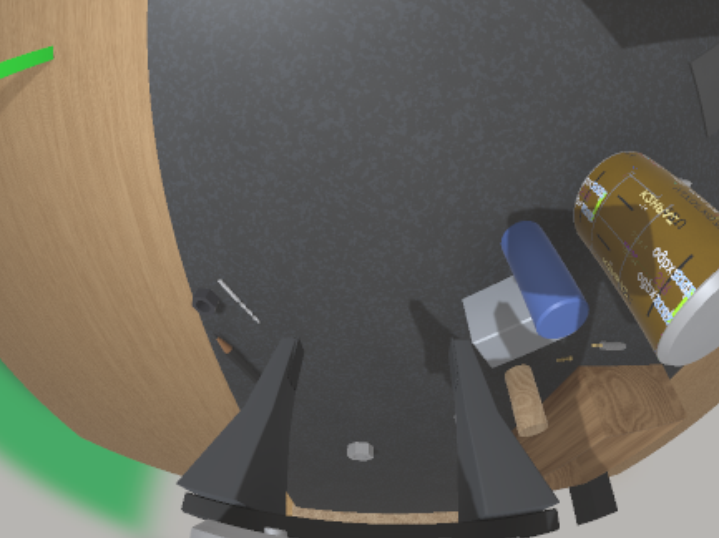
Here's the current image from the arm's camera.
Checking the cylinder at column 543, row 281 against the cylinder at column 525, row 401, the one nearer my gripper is the cylinder at column 543, row 281.
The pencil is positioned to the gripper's left.
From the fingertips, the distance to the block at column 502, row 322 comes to 120 millimeters.
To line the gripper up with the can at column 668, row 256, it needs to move 124 millimeters right.
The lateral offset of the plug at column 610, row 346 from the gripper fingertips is 222 millimeters right.
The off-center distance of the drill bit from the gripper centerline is 111 millimeters left.
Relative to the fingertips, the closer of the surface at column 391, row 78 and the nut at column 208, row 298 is the surface at column 391, row 78.
